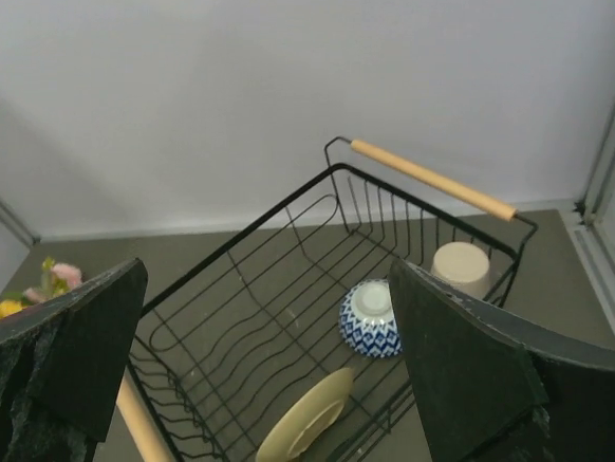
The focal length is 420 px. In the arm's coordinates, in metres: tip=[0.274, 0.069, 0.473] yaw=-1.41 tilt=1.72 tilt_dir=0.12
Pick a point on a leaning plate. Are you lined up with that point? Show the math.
Leaning plate: pixel (309, 420)
Spot straight below the gripper: below the image
Error right in the image ≈ -0.047 m
Error up in the image ≈ 0.092 m
Image right, in the arm's axes = (cos(yaw), sin(yaw)) = (cos(-1.41), sin(-1.41)) = (0.160, -0.987)
Image up, in the arm's axes = (-sin(yaw), cos(yaw)) = (0.987, 0.160)
Move = error right × image right + error up × image up = -0.047 × (0.160, -0.987) + 0.092 × (0.987, 0.160) = (0.083, 0.061) m
Target = tip + move = (0.274, 0.069) + (0.083, 0.061) = (0.357, 0.130) m
Distance to move = √(0.083² + 0.061²) = 0.103 m
Lined up (within 0.02 m)? 0.103 ≥ 0.02, so no
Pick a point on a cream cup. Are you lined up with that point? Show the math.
Cream cup: pixel (462, 268)
Spot straight below the gripper: below the image
Error right in the image ≈ 0.156 m
Error up in the image ≈ 0.224 m
Image right, in the arm's axes = (cos(yaw), sin(yaw)) = (cos(-1.41), sin(-1.41)) = (0.160, -0.987)
Image up, in the arm's axes = (-sin(yaw), cos(yaw)) = (0.987, 0.160)
Move = error right × image right + error up × image up = 0.156 × (0.160, -0.987) + 0.224 × (0.987, 0.160) = (0.246, -0.118) m
Target = tip + move = (0.274, 0.069) + (0.246, -0.118) = (0.520, -0.049) m
Distance to move = √(0.246² + (-0.118)²) = 0.273 m
Lined up (within 0.02 m)? 0.273 ≥ 0.02, so no
